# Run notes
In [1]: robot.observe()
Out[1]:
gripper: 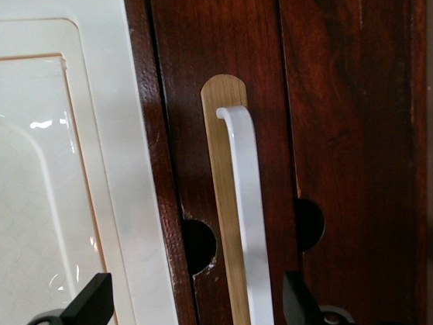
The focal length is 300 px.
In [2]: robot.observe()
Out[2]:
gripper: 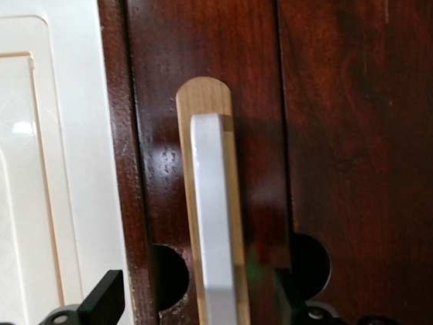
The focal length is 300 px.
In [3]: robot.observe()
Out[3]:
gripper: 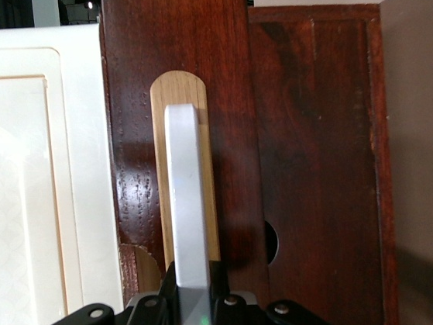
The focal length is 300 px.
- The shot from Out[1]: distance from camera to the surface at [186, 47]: 18cm
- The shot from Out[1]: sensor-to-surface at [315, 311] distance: 11cm
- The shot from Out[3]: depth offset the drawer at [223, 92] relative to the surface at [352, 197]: -6cm
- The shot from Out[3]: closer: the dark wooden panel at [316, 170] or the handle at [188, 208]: the handle
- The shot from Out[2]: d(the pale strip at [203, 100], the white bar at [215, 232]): 7cm
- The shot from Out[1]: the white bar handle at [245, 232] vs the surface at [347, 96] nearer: the white bar handle at [245, 232]
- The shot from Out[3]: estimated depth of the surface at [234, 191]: 17cm
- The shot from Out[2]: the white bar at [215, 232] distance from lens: 14cm
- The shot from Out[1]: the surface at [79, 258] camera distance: 19cm
